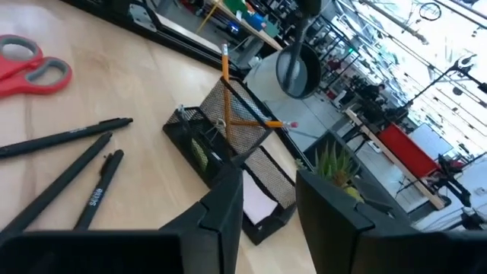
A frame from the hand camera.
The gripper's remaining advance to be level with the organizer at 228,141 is 0.243 metres.
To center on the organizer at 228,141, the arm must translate left.
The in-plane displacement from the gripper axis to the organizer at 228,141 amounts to 0.035 metres left and 0.077 metres down.
